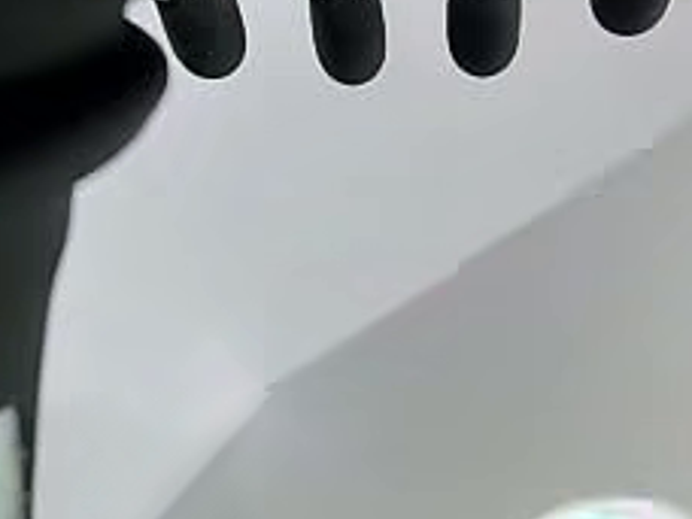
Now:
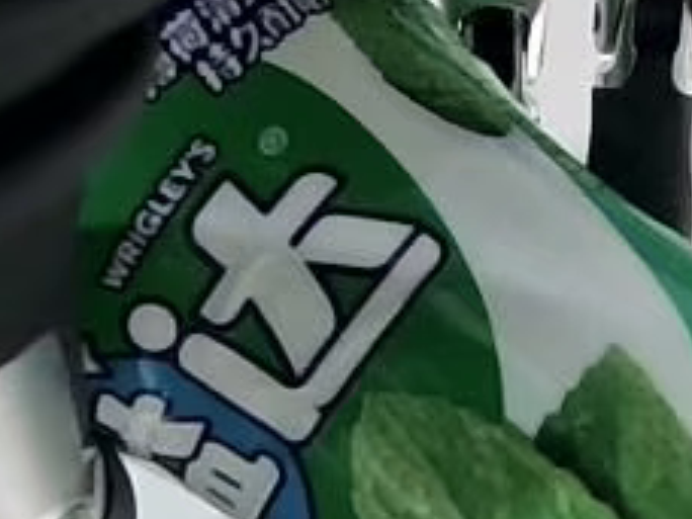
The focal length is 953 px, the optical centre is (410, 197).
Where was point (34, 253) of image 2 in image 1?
on the gripper
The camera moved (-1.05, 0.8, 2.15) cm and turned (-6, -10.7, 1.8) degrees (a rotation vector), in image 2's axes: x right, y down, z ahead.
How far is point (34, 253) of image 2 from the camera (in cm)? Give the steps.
Same point in image 1: it moves with the camera, so can't triangulate
Estimated depth ≈ 6.1 cm
